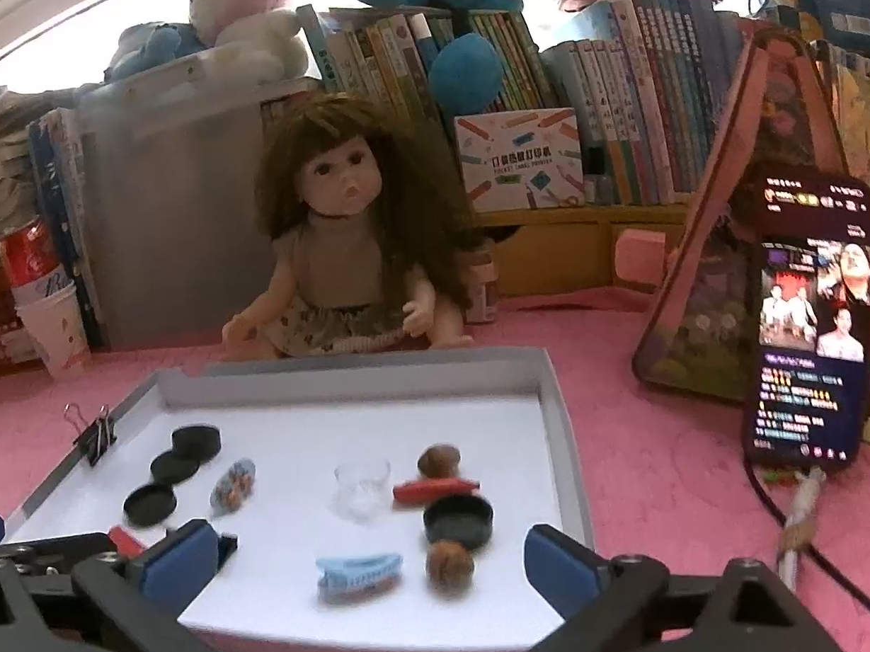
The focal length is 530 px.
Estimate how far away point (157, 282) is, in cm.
53.9
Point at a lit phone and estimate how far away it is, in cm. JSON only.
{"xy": [810, 333], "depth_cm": 21.6}
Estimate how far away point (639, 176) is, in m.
0.44
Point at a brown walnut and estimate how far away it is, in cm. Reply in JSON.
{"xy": [451, 565], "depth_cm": 22.0}
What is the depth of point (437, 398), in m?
0.36
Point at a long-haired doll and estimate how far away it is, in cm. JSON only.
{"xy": [340, 262], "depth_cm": 43.4}
